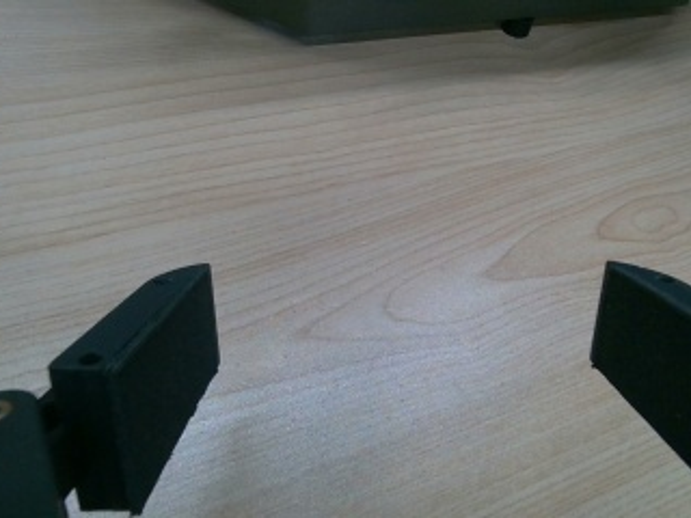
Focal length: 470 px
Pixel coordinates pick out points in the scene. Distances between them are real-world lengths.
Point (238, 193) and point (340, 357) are 100 millimeters apart.
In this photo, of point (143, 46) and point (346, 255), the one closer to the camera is point (346, 255).
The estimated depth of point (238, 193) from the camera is 240 millimeters.
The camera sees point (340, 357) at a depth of 200 millimeters.
